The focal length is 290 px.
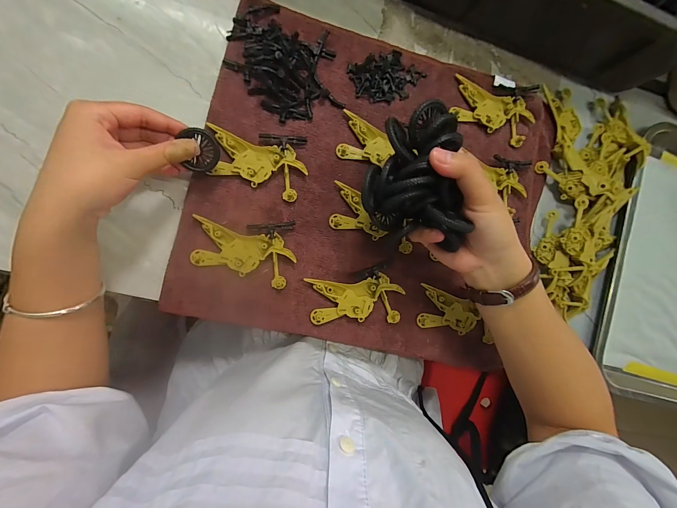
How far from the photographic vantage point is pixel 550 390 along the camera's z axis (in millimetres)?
265

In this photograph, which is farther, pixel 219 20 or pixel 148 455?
pixel 219 20

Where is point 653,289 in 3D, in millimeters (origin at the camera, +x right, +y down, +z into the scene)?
(419, 47, 388)

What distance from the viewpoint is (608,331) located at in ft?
1.17

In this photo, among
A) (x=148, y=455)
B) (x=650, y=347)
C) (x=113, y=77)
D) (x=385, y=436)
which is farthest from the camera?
(x=650, y=347)

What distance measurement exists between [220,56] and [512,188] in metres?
0.36

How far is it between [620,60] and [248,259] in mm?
465

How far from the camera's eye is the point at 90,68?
0.29 m

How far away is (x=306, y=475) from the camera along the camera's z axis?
0.589ft

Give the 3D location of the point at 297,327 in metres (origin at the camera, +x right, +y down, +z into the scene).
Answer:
(-0.044, 0.078, 0.309)

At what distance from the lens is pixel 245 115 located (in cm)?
30.3

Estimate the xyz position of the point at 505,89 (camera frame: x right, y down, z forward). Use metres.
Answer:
(0.196, -0.193, 0.342)

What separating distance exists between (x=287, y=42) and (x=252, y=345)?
13.62 inches

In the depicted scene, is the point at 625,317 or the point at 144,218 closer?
the point at 144,218

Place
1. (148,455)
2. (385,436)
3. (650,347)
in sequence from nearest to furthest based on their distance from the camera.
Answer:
(148,455) → (385,436) → (650,347)

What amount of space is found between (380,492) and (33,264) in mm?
286

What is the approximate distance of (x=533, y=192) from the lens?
357 mm

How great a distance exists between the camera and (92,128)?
0.701ft

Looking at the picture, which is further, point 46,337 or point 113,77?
point 113,77

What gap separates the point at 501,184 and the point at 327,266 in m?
0.23

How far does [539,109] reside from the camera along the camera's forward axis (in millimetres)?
351

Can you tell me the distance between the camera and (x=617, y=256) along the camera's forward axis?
36.1 cm

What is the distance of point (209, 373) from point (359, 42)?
0.43 m
